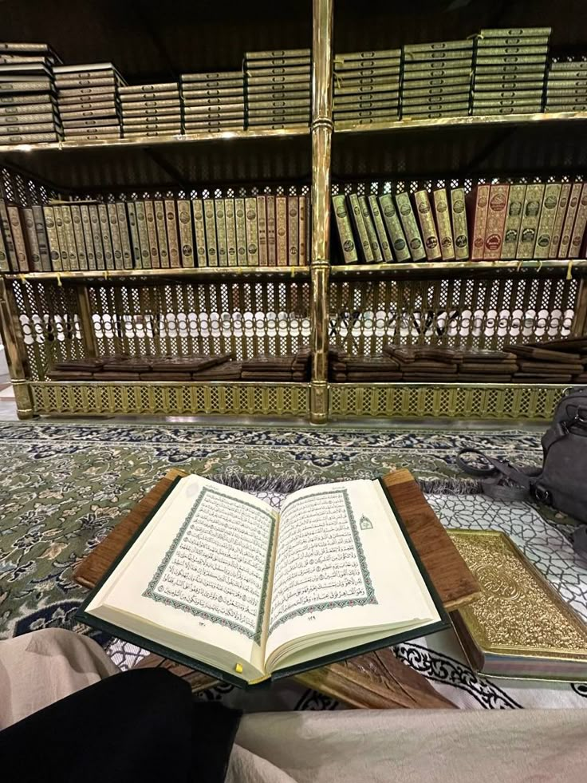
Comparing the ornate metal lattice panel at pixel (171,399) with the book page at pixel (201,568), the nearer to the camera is the book page.
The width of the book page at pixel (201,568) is 0.153 metres.
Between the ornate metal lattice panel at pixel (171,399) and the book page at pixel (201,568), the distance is 0.876 metres.
